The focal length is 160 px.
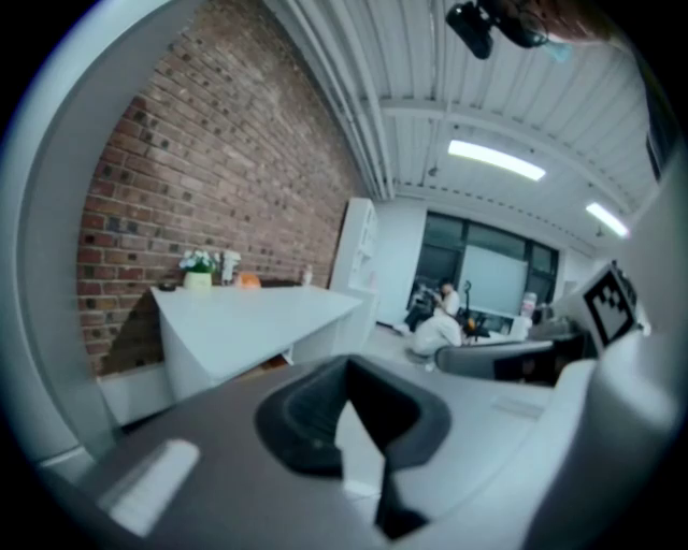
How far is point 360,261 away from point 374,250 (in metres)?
0.888

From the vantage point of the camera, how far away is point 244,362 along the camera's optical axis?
29.1 centimetres

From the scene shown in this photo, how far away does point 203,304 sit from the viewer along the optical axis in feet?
1.567

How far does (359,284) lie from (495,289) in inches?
114.49

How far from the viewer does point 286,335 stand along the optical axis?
0.466m

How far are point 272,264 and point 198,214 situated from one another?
1.989 ft

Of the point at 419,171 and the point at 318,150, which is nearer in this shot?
the point at 318,150

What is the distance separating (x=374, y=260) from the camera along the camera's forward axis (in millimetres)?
3008

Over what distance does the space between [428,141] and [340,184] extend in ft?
4.522

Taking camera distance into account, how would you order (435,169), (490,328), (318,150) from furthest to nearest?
(490,328) → (435,169) → (318,150)

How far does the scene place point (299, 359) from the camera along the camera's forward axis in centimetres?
111.4

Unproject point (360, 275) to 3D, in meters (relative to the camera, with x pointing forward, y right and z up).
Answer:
(2.498, 0.253, 0.003)

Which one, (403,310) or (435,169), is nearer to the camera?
(435,169)

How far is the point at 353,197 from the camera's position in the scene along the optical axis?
2195 mm

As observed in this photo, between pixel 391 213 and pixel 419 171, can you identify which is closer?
pixel 419 171

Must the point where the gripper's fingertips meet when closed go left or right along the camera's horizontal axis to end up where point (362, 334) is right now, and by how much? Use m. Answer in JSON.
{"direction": "right", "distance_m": 0.214}

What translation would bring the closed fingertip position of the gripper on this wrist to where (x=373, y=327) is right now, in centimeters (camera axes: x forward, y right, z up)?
(254.8, 48.8, -82.0)

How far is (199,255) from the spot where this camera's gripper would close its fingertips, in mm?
774

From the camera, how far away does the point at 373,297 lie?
6.097 feet

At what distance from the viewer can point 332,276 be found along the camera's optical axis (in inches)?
80.19

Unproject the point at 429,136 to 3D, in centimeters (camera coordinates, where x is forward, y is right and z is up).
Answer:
(157.3, 110.1, 180.1)

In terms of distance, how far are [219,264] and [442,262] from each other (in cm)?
345.9

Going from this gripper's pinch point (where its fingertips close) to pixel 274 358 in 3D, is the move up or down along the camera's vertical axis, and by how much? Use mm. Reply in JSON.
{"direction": "down", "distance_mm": 268}

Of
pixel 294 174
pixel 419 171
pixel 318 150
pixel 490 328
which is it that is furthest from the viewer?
pixel 490 328

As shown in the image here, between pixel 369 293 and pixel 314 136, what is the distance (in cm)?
166.8

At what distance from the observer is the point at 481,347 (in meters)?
0.103

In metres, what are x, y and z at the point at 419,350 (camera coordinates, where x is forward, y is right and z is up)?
(1.747, 0.906, -0.903)
